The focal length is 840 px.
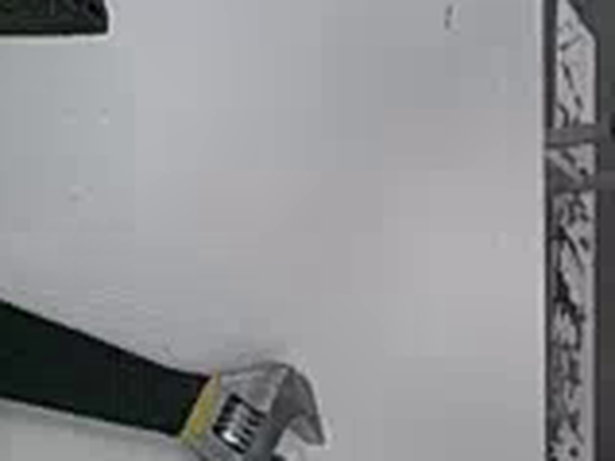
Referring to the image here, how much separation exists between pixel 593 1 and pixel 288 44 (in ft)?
10.686

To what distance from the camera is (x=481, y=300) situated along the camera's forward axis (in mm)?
463

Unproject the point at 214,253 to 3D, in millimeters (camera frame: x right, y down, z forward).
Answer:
(-32, 8, 303)

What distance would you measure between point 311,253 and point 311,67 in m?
0.080

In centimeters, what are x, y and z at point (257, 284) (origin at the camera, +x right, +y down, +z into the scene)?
(-1.8, 2.1, 31.8)

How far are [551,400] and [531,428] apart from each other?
2.121m

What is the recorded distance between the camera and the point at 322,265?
35.2 centimetres

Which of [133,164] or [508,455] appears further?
[508,455]

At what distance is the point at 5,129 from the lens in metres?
0.244

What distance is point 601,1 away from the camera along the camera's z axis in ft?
10.979

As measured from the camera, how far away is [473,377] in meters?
0.445

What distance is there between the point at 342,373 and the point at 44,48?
17.3 cm

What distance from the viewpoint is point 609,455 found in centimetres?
287.2

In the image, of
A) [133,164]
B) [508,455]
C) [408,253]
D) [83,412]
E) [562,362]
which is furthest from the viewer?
[562,362]

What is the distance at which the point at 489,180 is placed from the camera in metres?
0.489

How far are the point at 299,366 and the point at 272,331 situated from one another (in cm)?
2.1

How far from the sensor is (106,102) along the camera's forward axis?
0.894 ft

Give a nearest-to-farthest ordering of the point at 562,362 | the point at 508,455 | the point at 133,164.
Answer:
the point at 133,164 → the point at 508,455 → the point at 562,362

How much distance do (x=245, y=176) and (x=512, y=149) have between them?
250 millimetres

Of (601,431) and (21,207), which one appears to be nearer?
(21,207)

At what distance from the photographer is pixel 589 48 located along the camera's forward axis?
10.311 feet

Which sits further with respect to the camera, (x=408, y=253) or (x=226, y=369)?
(x=408, y=253)

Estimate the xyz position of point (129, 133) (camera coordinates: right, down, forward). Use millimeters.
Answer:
(-56, -31, 279)
